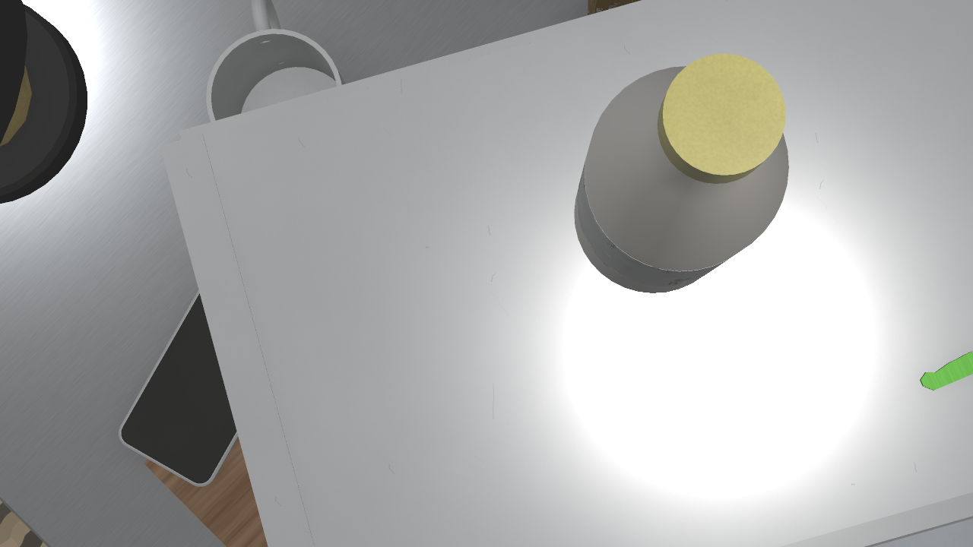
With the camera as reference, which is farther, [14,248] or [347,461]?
[14,248]

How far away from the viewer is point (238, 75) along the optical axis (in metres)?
1.080

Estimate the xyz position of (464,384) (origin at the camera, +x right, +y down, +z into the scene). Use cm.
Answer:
(-0.8, 4.2, 64.7)

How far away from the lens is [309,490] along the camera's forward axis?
0.645 meters

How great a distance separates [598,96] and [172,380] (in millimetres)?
540

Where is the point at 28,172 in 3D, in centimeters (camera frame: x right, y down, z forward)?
(-29.3, -6.4, 110.0)

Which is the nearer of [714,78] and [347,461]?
[714,78]

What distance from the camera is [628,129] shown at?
487 mm

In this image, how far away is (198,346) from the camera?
3.661 feet

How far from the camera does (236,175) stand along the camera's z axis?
0.654 meters

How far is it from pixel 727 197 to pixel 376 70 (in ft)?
2.257

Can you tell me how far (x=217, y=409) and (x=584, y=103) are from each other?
52.8 cm

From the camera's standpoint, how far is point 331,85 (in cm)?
113.1

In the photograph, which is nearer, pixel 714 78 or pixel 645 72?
pixel 714 78

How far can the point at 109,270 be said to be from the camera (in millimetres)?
1129

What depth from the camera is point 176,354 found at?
1.116 m

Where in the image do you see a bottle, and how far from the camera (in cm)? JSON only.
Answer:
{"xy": [683, 172], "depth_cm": 43.5}

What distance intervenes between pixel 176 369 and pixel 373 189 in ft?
1.632
